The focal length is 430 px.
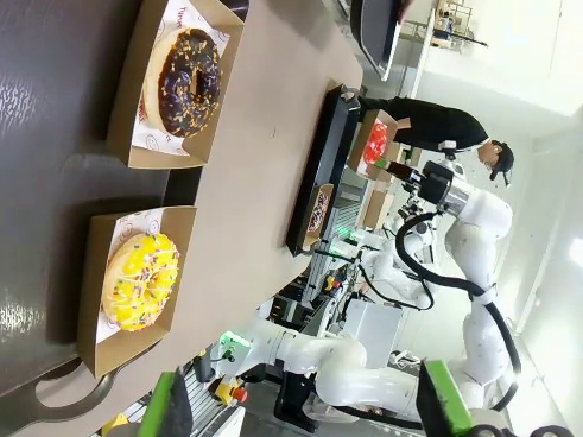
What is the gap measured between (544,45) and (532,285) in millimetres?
2471

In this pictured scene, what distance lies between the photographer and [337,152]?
3.475ft

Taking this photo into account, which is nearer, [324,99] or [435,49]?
[324,99]

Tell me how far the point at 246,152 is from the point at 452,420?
0.539m

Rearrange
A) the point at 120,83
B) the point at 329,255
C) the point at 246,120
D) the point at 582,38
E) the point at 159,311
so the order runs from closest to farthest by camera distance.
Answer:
the point at 120,83 < the point at 159,311 < the point at 246,120 < the point at 329,255 < the point at 582,38

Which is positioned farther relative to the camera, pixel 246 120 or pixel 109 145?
pixel 246 120

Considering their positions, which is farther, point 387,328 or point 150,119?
point 387,328

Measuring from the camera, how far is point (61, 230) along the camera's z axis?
0.294 metres

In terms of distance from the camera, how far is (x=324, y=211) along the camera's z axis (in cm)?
105.7

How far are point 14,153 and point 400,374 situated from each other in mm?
1015

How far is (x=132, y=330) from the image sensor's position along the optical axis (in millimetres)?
371

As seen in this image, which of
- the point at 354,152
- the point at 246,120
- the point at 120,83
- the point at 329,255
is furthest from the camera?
the point at 329,255

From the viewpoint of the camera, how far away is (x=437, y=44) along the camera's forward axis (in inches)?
159.99

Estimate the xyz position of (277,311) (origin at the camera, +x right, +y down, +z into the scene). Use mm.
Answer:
(-104, 660, 3005)

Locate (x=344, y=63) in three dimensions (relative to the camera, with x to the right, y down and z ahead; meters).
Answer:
(0.124, -0.369, 0.974)

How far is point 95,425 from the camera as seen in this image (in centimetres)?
39.0

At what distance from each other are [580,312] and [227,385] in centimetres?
274.9

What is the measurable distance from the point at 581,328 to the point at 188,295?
3.065 m

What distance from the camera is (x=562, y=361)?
265.3cm

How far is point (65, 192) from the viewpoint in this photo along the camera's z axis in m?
0.289

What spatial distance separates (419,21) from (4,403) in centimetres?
447.1

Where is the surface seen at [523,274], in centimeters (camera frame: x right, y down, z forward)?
(241.7, 57.8, 403.2)

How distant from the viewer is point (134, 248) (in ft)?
1.153
